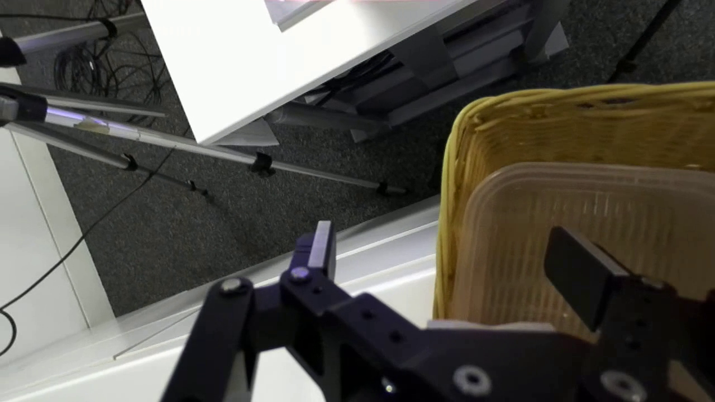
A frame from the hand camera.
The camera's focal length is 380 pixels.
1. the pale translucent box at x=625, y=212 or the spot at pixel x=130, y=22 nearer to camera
pale translucent box at x=625, y=212
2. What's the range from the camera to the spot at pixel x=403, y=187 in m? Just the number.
1.149
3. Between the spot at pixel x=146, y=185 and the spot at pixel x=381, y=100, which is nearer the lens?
spot at pixel x=381, y=100
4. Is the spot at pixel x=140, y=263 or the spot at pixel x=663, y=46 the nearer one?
spot at pixel x=663, y=46
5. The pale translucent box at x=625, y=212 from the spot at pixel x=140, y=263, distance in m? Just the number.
1.763
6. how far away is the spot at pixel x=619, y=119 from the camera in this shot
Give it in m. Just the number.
0.163
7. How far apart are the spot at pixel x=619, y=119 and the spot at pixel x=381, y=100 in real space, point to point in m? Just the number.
0.988
